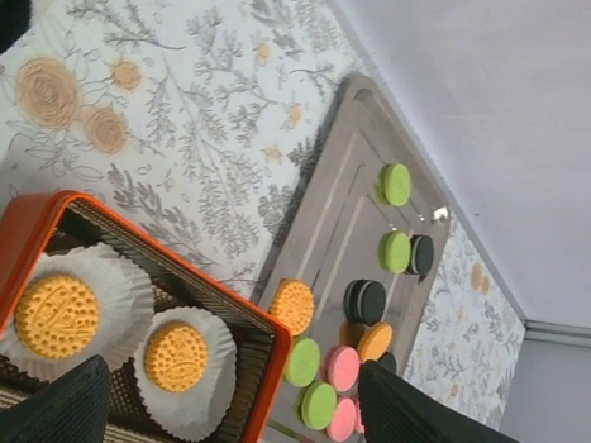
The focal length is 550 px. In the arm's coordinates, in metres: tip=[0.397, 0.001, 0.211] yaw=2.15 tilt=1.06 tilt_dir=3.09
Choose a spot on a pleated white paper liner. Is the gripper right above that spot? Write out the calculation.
Pleated white paper liner: at (186, 411)
Spot straight below the gripper: (6, 316)
Gap right in the image ≈ 0.144 m
Gap up in the image ≈ -0.086 m
Image right, in the arm's axes = (cos(yaw), sin(yaw)) = (cos(2.15), sin(2.15)) = (-0.547, 0.837)
Image up, in the arm's axes = (-sin(yaw), cos(yaw)) = (-0.837, -0.547)
Move = gap right * image right + gap up * image up = 0.144 * (-0.547, 0.837) + (-0.086) * (-0.837, -0.547) = (-0.007, 0.168) m
New position = tip + move = (0.397, 0.001) + (-0.007, 0.168) = (0.390, 0.169) m
Length of the move = sqrt((-0.007)^2 + 0.168^2) = 0.168 m
Lined up (within 0.02 m)? 0.168 >= 0.02, so no
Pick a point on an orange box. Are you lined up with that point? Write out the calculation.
Orange box: at (52, 222)
Spot straight below the gripper: (6, 316)
Gap right in the image ≈ 0.020 m
Gap up in the image ≈ 0.044 m
Image right, in the arm's axes = (cos(yaw), sin(yaw)) = (cos(2.15), sin(2.15)) = (-0.547, 0.837)
Image up, in the arm's axes = (-sin(yaw), cos(yaw)) = (-0.837, -0.547)
Move = gap right * image right + gap up * image up = 0.020 * (-0.547, 0.837) + 0.044 * (-0.837, -0.547) = (-0.048, -0.007) m
New position = tip + move = (0.397, 0.001) + (-0.048, -0.007) = (0.349, -0.006) m
Length of the move = sqrt((-0.048)^2 + (-0.007)^2) = 0.049 m
Lined up (within 0.02 m)? 0.049 >= 0.02, so no
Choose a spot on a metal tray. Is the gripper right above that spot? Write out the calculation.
Metal tray: at (328, 256)
Spot straight below the gripper: (6, 316)
Gap right in the image ≈ 0.324 m
Gap up in the image ≈ 0.024 m
Image right, in the arm's axes = (cos(yaw), sin(yaw)) = (cos(2.15), sin(2.15)) = (-0.547, 0.837)
Image up, in the arm's axes = (-sin(yaw), cos(yaw)) = (-0.837, -0.547)
Move = gap right * image right + gap up * image up = 0.324 * (-0.547, 0.837) + 0.024 * (-0.837, -0.547) = (-0.197, 0.258) m
New position = tip + move = (0.397, 0.001) + (-0.197, 0.258) = (0.200, 0.259) m
Length of the move = sqrt((-0.197)^2 + 0.258^2) = 0.325 m
Lined up (within 0.02 m)? 0.325 >= 0.02, so no
